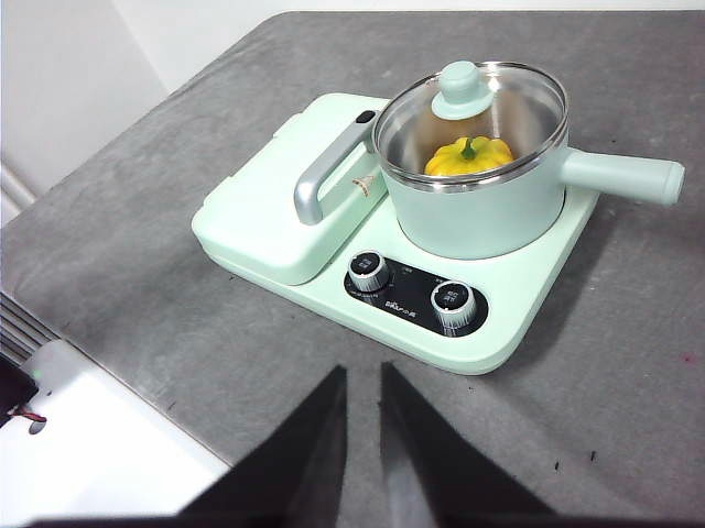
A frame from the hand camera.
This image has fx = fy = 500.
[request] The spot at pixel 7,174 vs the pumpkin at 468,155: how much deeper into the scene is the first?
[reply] 87 cm
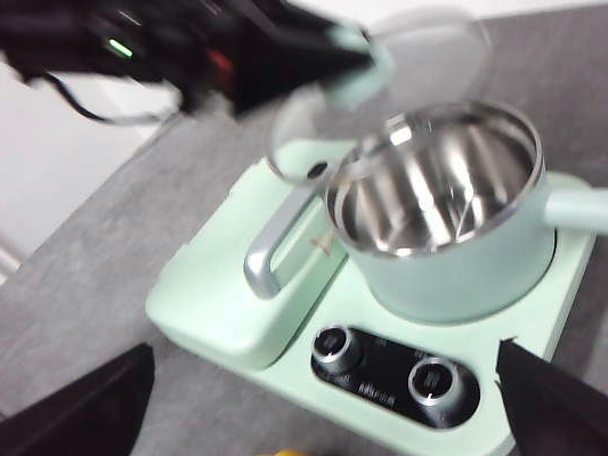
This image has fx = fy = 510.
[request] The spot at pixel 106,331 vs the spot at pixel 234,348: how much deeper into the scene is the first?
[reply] 23 cm
